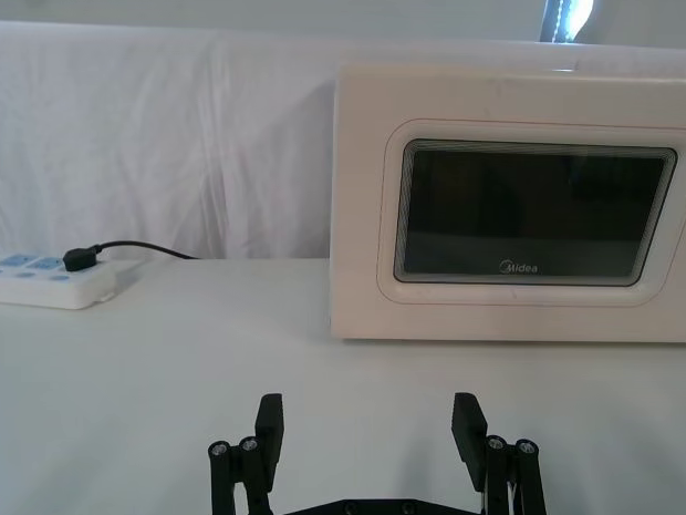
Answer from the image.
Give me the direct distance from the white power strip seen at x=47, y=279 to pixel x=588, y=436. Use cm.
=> Going straight from the white power strip seen at x=47, y=279 to pixel x=588, y=436 covers 53.3 cm.
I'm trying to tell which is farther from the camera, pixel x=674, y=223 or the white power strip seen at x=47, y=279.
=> Of pixel x=674, y=223 and the white power strip seen at x=47, y=279, the one with the larger depth is the white power strip seen at x=47, y=279.
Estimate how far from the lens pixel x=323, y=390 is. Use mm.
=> In this image, the depth of pixel x=323, y=390 is roughly 358 mm.
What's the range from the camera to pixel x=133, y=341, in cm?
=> The z-distance from the camera to pixel x=133, y=341 is 41.7 cm.
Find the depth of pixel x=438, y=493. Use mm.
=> The z-distance from the camera to pixel x=438, y=493 is 269 mm.
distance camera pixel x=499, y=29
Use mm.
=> The estimated depth of pixel x=499, y=29 from the camera is 823 mm.
